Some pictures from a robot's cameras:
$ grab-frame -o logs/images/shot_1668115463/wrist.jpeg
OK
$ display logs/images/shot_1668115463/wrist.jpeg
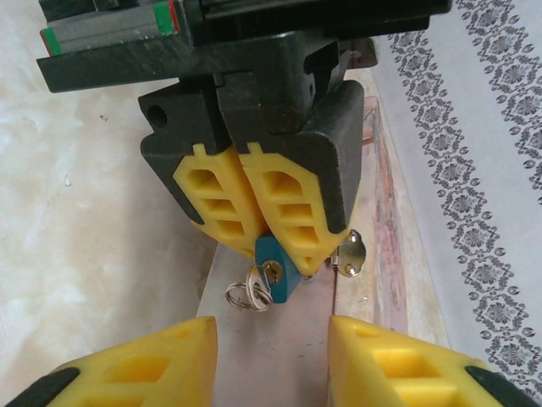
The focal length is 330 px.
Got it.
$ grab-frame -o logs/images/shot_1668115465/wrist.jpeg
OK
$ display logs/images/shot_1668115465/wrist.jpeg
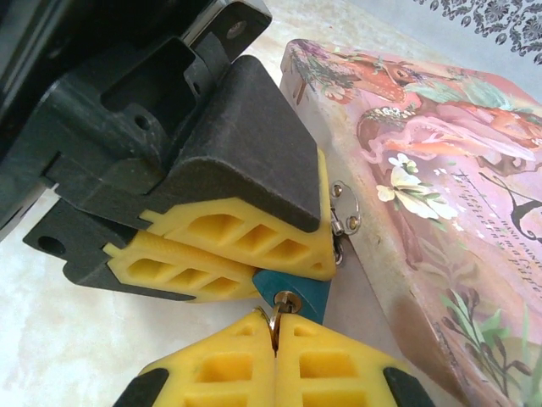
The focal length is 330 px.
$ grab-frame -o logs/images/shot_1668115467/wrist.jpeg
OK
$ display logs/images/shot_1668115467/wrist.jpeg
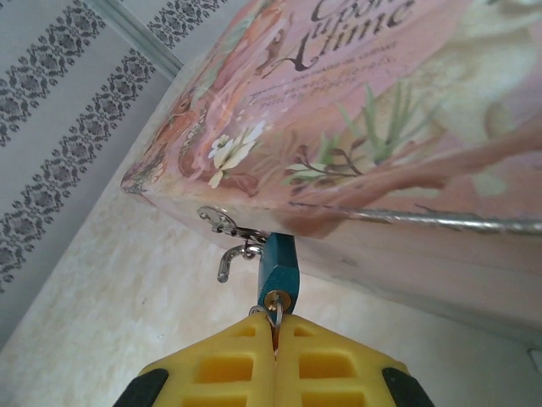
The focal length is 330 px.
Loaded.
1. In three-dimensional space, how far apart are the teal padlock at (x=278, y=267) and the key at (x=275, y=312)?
1.2 cm
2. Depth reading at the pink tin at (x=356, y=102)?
9.6 cm
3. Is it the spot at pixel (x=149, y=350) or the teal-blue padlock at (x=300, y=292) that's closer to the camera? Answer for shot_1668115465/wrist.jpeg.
the teal-blue padlock at (x=300, y=292)
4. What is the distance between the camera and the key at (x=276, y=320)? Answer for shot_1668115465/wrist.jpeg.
8.6 cm
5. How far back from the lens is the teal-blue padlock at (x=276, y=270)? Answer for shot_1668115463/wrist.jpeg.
11.7 cm
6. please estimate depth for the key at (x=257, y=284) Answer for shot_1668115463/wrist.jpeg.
12.0 cm
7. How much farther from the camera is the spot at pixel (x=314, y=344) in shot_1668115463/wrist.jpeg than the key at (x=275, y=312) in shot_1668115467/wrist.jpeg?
3.3 cm
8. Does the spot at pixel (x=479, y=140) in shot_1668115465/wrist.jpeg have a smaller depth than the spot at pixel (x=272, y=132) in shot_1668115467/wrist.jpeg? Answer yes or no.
no
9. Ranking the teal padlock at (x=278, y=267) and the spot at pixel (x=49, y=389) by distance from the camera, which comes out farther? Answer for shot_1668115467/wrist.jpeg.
the spot at pixel (x=49, y=389)
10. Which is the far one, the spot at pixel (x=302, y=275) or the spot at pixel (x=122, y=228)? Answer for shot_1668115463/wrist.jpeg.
the spot at pixel (x=122, y=228)
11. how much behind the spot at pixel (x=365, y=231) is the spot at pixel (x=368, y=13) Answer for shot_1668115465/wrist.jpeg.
46.0 cm
